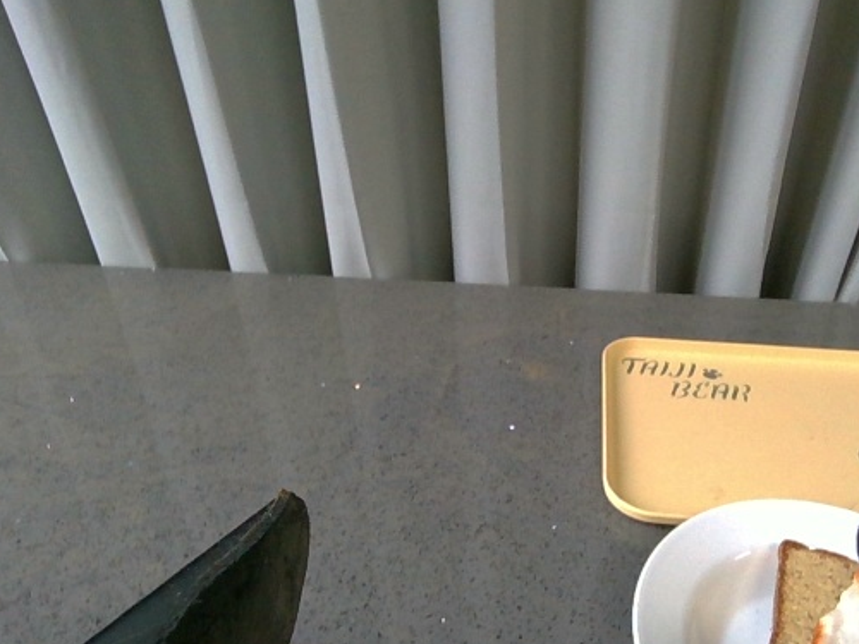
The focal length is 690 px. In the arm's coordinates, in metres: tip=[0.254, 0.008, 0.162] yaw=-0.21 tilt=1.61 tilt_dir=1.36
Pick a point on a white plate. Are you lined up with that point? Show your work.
White plate: at (701, 612)
Spot straight below the gripper: below the image
Gap right in the image ≈ 0.096 m
Gap up in the image ≈ 0.181 m
Image right, in the arm's axes = (cos(yaw), sin(yaw)) = (cos(-0.21), sin(-0.21)) = (0.978, -0.208)
Image up, in the arm's axes = (-sin(yaw), cos(yaw)) = (0.208, 0.978)
Move = gap right · image right + gap up · image up = 0.096 · (0.978, -0.208) + 0.181 · (0.208, 0.978) = (0.132, 0.157) m
New position = tip + move = (0.254, 0.008) + (0.132, 0.157) = (0.386, 0.165) m
Length of the move = √(0.132² + 0.157²) = 0.205 m
Lined up (within 0.02 m)? 0.205 ≥ 0.02, so no
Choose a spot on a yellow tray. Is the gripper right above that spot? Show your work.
Yellow tray: at (710, 425)
Spot straight below the gripper: below the image
Gap right in the image ≈ 0.147 m
Gap up in the image ≈ 0.365 m
Image right, in the arm's axes = (cos(yaw), sin(yaw)) = (cos(-0.21), sin(-0.21)) = (0.978, -0.208)
Image up, in the arm's axes = (-sin(yaw), cos(yaw)) = (0.208, 0.978)
Move = gap right · image right + gap up · image up = 0.147 · (0.978, -0.208) + 0.365 · (0.208, 0.978) = (0.220, 0.326) m
New position = tip + move = (0.254, 0.008) + (0.220, 0.326) = (0.474, 0.334) m
Length of the move = √(0.220² + 0.326²) = 0.393 m
Lined up (within 0.02 m)? 0.393 ≥ 0.02, so no
